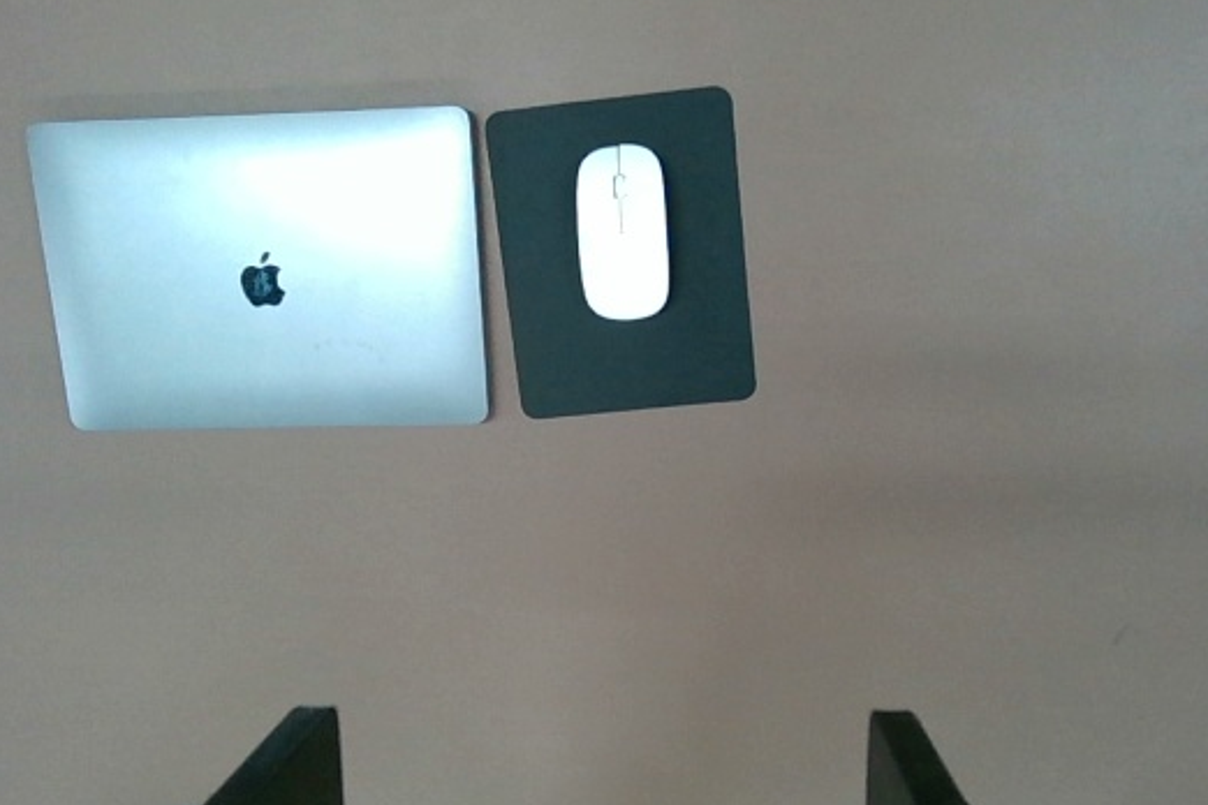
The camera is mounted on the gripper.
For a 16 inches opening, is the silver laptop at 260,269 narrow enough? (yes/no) yes
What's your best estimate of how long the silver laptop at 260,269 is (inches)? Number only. 11.9
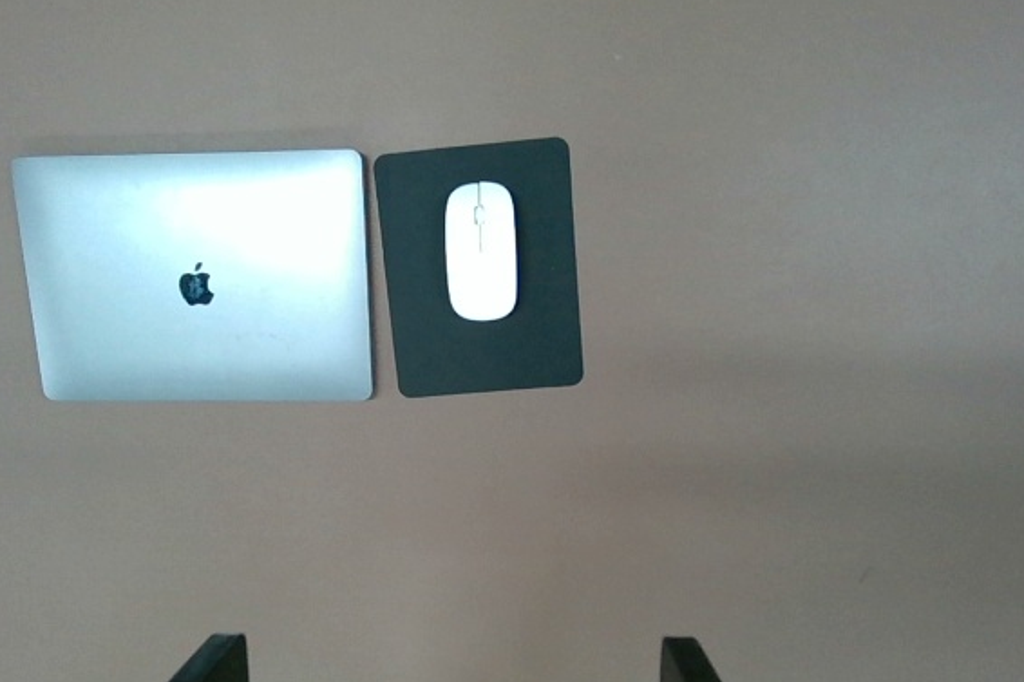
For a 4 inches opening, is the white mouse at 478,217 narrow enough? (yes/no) yes
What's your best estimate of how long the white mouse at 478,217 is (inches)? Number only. 4.5
